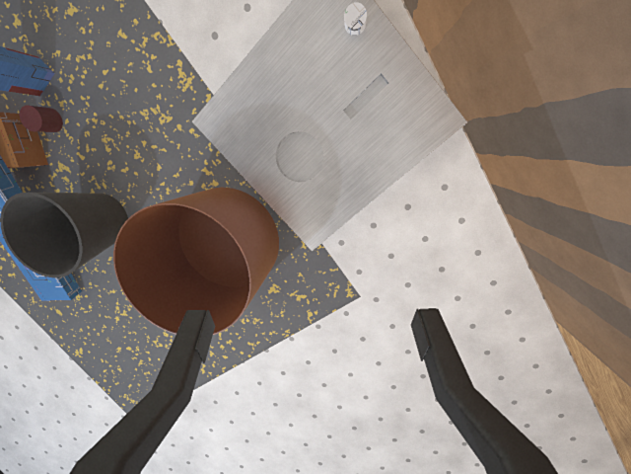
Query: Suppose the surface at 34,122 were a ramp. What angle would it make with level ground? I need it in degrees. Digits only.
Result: 0
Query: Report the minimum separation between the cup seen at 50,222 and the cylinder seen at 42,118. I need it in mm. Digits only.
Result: 71
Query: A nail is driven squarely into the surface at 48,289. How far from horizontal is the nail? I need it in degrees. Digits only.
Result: 79
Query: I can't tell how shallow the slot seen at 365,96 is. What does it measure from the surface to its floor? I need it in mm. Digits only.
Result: 8
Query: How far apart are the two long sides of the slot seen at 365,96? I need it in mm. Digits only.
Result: 11
